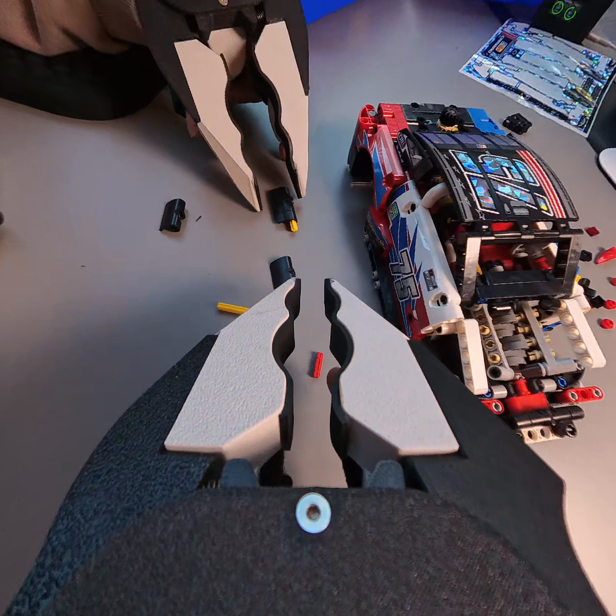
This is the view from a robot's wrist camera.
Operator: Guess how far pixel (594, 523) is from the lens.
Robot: around 15.8 centimetres
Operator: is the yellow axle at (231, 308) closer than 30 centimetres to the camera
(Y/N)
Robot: Y
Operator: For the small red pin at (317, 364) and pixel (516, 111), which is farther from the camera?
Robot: pixel (516, 111)
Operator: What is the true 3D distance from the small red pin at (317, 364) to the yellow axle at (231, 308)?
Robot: around 6.4 centimetres
